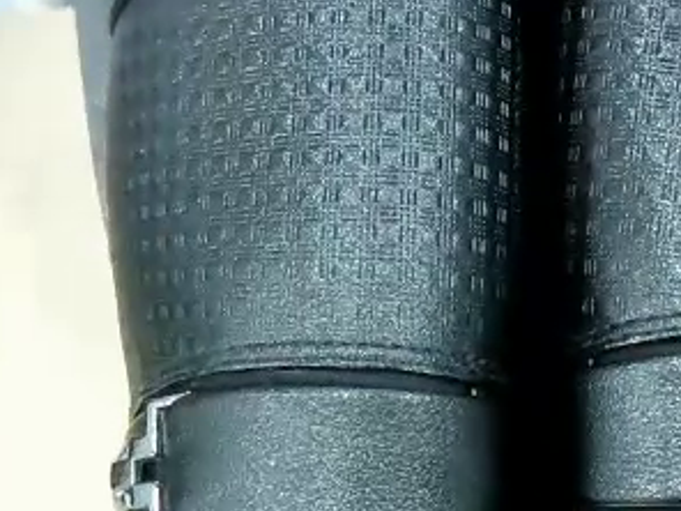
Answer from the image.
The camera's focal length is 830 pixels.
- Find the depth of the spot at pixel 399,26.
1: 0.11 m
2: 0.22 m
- 1
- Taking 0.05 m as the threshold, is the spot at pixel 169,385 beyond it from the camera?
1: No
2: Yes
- 2
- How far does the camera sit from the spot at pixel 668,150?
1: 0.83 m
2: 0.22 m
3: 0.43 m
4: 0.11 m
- 4
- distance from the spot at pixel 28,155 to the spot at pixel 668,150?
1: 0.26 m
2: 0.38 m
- 1
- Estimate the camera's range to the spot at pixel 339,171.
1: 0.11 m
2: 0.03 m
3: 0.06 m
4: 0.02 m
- 1
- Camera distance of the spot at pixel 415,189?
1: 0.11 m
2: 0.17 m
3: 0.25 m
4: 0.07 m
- 1
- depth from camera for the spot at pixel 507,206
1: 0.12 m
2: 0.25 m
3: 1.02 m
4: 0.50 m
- 1
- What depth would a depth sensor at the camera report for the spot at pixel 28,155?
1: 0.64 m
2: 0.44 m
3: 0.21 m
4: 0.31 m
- 4
